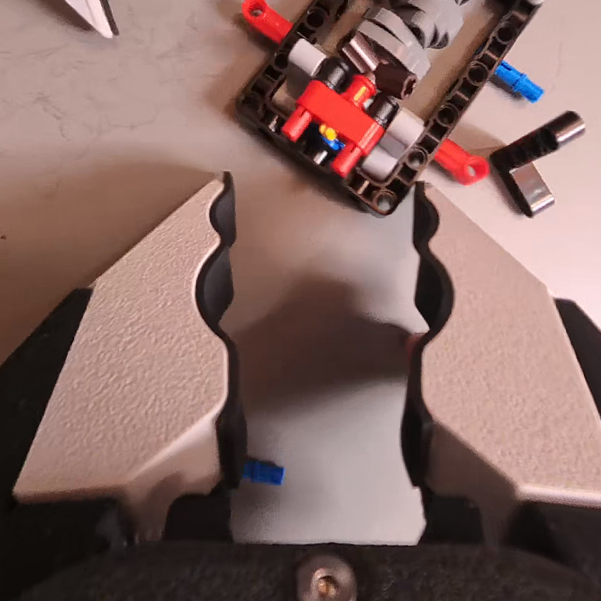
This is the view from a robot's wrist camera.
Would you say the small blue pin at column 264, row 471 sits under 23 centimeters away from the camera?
Yep
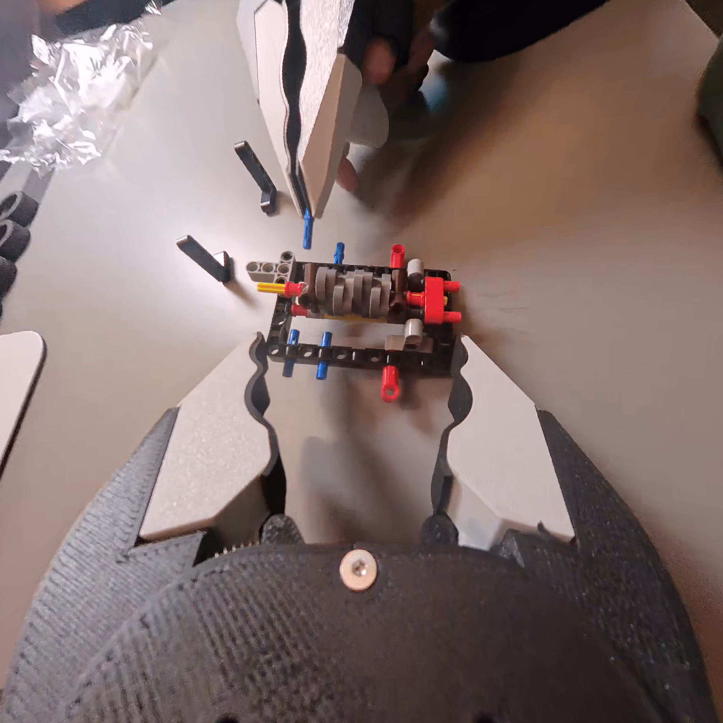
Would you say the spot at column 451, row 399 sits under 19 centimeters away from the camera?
Yep
